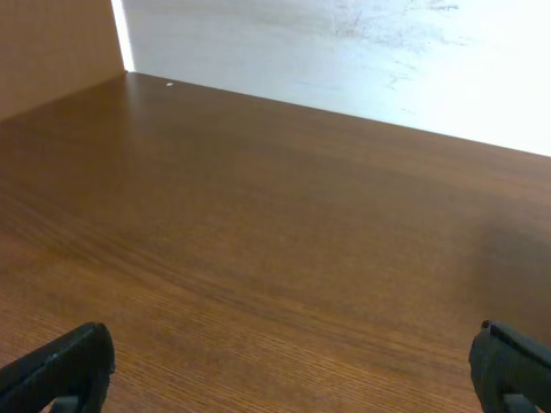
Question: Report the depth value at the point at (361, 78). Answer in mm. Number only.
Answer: 564

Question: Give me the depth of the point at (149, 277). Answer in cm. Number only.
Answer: 30.2

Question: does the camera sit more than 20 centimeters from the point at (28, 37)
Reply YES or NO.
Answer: YES

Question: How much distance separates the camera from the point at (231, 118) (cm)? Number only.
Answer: 56.2

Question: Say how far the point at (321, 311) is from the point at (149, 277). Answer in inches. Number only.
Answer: 5.4

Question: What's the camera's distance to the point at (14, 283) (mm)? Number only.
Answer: 293

